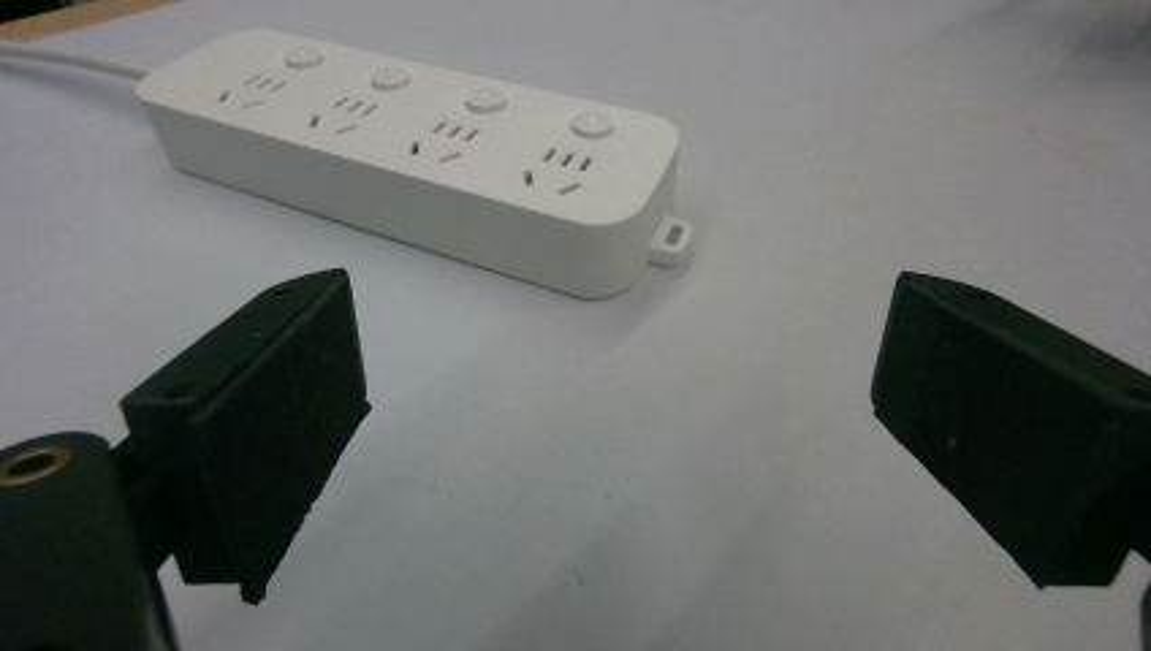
**Question:** Depth to the round button located at (x=593, y=126), please. (Unit: centimeters) Number only.
**Answer:** 20.5

**Question:** What is the true length of the power strip, not its size in pixels (centimeters)? Number only.
**Answer:** 20.4

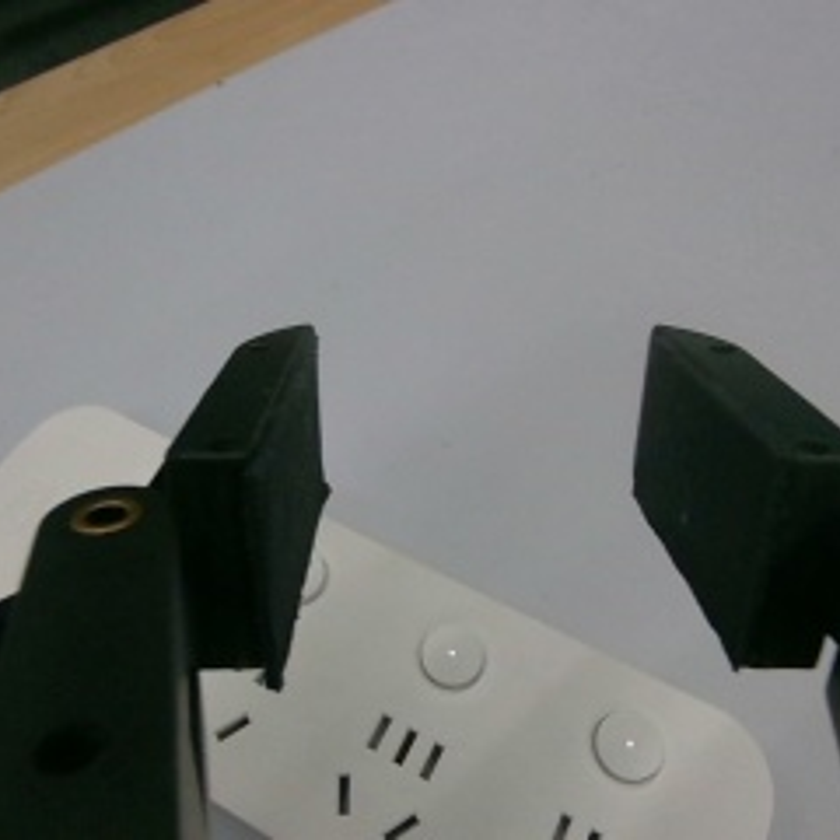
**Question:** Depth to the round button located at (x=624, y=740), please. (Unit: centimeters) Number only.
**Answer:** 16.3

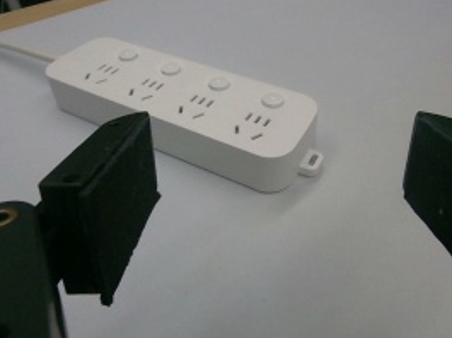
**Question:** Depth to the power strip, please. (Unit: centimeters) Number only.
**Answer:** 23.4

